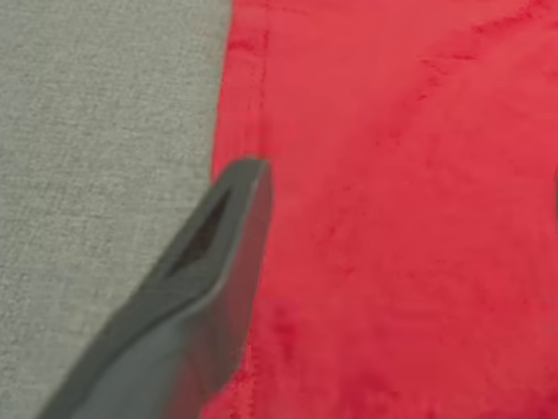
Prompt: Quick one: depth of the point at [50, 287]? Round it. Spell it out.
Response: Twenty-two centimetres.

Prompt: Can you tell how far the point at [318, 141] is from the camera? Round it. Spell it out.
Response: Twenty-six centimetres.

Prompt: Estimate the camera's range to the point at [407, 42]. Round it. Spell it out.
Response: Thirty-one centimetres.

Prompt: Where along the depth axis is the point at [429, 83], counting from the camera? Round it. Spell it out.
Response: Twenty-nine centimetres.

